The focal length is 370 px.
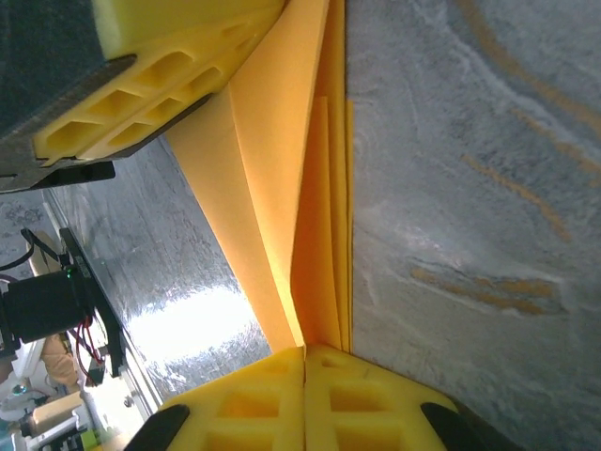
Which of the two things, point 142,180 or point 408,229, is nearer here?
point 408,229

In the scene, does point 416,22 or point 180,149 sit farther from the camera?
point 180,149

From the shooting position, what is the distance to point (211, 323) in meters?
0.148

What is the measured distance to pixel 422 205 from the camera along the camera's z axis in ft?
0.209

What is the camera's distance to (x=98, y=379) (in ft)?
1.199

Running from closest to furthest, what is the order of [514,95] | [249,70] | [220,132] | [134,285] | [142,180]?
[514,95] < [249,70] < [220,132] < [142,180] < [134,285]

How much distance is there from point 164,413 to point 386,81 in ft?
0.225

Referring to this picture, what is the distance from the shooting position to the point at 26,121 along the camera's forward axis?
5.9 cm

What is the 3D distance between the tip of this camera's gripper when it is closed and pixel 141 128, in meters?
0.075

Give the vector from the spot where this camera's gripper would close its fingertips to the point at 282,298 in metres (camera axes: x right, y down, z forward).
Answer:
(-0.006, -0.017, 0.002)

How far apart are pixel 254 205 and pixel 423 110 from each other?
0.048 m

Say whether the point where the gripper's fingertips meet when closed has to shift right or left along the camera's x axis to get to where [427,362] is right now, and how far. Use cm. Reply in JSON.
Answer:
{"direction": "right", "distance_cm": 2.3}

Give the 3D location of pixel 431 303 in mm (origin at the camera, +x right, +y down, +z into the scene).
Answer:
(23, 14, 66)

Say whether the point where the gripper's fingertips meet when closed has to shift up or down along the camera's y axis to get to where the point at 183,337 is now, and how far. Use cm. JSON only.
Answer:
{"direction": "down", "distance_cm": 2.0}

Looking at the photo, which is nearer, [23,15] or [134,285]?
[23,15]

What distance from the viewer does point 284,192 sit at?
0.274ft

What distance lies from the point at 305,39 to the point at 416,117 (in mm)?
27

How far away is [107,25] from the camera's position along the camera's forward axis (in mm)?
54

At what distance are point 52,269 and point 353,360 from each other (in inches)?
18.78

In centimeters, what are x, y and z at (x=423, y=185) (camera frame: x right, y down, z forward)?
(2.1, -0.7, 6.3)

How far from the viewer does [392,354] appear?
0.076 m

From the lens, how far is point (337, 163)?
75 mm

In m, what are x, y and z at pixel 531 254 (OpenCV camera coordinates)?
(0.033, 0.004, 0.052)

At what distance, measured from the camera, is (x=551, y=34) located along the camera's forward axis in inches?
1.76

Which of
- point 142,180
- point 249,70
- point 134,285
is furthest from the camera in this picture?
point 134,285
